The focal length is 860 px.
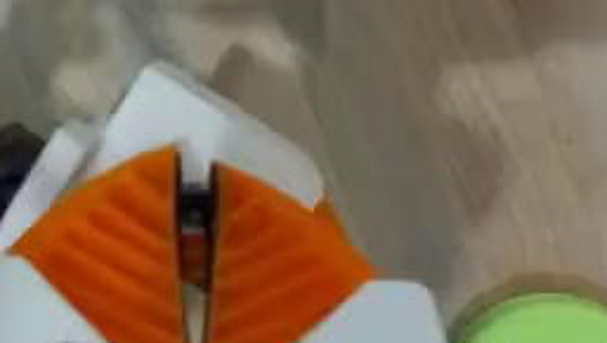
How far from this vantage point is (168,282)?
0.134m

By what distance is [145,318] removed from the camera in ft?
0.412

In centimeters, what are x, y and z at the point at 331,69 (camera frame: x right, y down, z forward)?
(1.1, -4.3, 37.2)

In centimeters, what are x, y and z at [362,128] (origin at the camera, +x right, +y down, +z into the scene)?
(2.4, -1.8, 37.6)

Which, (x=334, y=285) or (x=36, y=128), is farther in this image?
(x=36, y=128)

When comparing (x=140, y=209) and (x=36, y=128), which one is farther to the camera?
(x=36, y=128)

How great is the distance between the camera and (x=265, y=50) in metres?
0.371

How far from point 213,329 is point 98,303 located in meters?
0.018

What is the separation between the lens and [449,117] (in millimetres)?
375

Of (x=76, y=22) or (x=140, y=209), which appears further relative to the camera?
(x=76, y=22)

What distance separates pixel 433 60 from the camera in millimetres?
371

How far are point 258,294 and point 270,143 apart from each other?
0.073 metres

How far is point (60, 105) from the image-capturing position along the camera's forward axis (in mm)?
377

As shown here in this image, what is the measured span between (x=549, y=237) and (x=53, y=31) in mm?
231

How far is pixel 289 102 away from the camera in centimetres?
37.5

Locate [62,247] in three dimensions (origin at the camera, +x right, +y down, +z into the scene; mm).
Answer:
(-40, 13, 139)

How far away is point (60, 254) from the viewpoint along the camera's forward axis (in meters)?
0.137

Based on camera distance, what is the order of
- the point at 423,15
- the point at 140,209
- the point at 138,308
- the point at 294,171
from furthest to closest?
the point at 423,15 > the point at 294,171 > the point at 140,209 > the point at 138,308

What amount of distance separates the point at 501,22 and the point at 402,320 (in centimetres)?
26.1

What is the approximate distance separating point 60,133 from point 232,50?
193mm

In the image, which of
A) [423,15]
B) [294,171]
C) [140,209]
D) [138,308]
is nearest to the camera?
[138,308]

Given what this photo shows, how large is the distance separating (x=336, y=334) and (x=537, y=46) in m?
0.270

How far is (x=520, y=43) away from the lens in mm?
369
